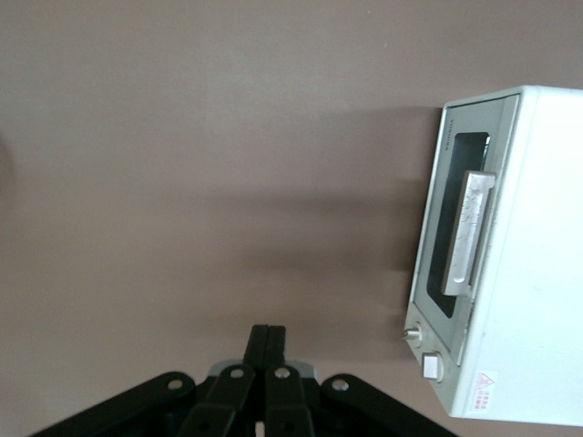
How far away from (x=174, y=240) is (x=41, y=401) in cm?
39.5

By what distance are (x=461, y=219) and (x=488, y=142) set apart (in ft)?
0.297

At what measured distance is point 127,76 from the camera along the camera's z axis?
1.638 ft

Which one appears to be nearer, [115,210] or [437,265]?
[437,265]

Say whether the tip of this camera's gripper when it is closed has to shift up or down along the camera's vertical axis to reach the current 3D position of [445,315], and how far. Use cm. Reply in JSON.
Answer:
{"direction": "down", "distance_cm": 6.6}

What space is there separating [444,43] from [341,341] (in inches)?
19.37

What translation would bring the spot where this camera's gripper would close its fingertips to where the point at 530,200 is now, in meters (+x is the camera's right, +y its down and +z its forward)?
(0.236, -0.071, 0.180)

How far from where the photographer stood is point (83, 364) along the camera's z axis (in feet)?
1.983

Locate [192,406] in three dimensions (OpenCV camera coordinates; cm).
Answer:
(-2.5, 4.5, 8.3)

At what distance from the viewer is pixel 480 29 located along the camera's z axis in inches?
19.35

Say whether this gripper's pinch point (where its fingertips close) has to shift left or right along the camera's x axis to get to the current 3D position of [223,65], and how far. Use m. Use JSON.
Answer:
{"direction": "left", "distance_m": 0.093}

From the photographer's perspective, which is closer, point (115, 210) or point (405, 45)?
point (405, 45)

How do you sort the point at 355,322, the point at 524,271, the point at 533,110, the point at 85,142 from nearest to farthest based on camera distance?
the point at 533,110 → the point at 524,271 → the point at 85,142 → the point at 355,322

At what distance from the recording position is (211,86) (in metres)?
0.505

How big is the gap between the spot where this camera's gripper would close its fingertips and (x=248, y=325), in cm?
46.0

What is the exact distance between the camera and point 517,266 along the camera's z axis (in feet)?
1.150

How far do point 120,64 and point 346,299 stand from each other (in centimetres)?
49.5

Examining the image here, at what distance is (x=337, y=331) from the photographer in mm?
597

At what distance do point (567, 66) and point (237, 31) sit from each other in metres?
0.478

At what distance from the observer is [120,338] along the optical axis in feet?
1.947

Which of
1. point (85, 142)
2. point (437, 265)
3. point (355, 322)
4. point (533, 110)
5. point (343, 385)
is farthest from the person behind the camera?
point (355, 322)

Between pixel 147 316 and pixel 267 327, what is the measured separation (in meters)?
0.513

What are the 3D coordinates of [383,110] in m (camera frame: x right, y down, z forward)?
(0.130, -0.160, 0.515)

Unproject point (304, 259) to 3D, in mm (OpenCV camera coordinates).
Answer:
(15, 64, 566)

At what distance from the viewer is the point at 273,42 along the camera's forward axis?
492mm

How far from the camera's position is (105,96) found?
0.505 m

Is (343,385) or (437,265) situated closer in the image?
(343,385)
